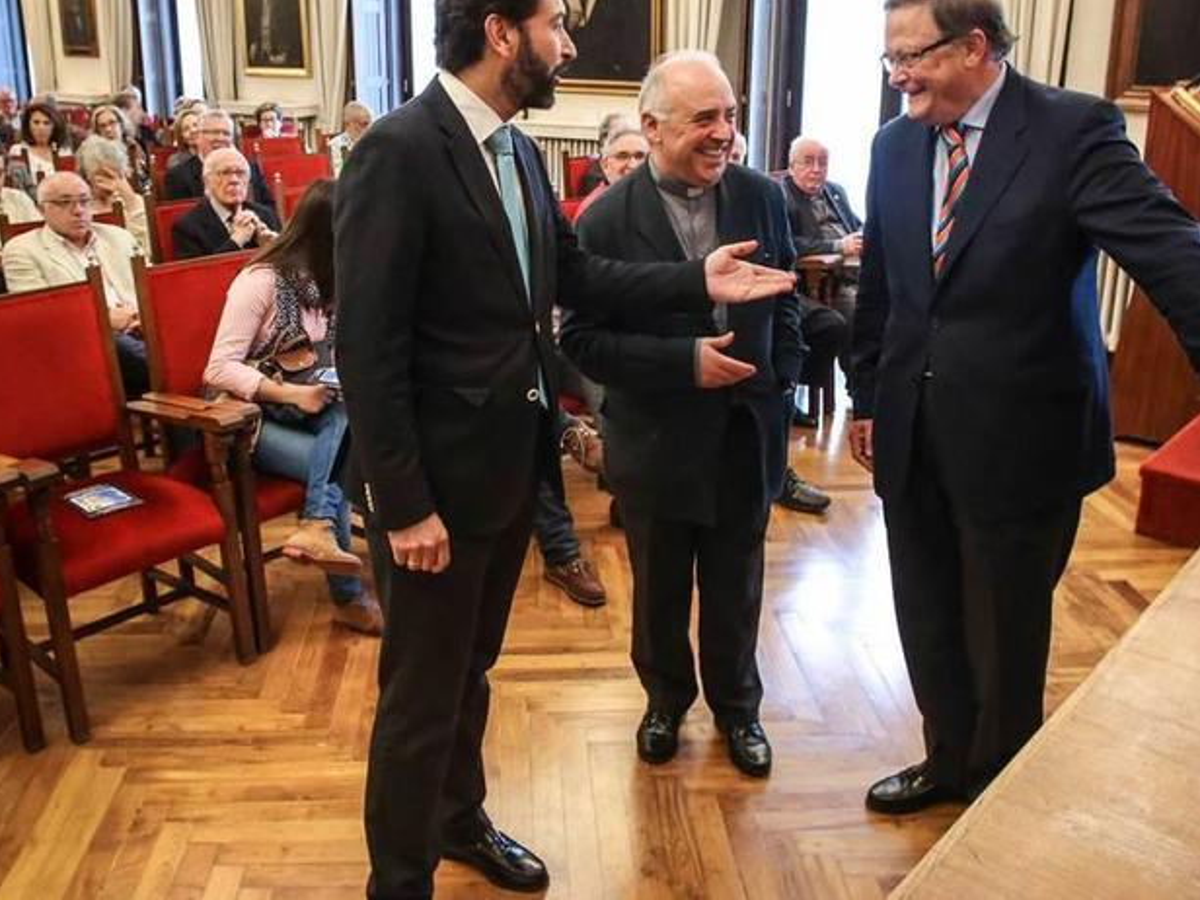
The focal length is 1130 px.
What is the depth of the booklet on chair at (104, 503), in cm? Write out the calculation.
Opposite edges: (65, 496), (143, 502)
True span ≈ 19.5 cm
Span in pixels = √((143 - 65)² + (502 - 496)²) = 78 px
Distance from the camera = focal length × true span / span in pixels = 1130 × 19.5 / 78 = 282.5 cm
